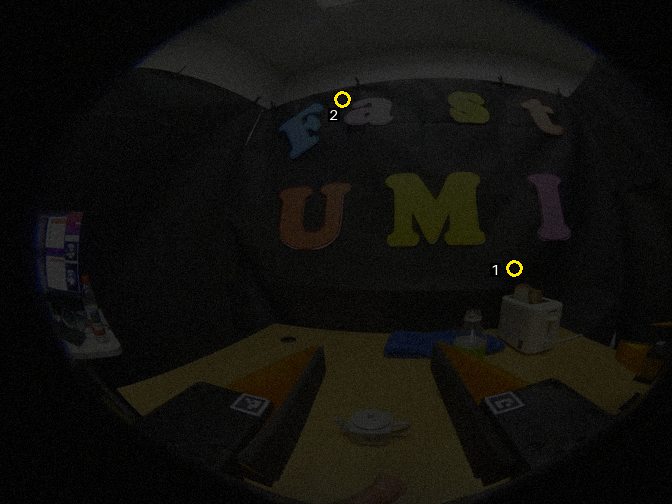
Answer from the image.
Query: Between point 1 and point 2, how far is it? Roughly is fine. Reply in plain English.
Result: 114 cm or so.
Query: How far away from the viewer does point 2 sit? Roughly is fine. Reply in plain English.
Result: 88 cm, roughly.
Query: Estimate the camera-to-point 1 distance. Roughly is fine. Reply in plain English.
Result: That's 55 cm.
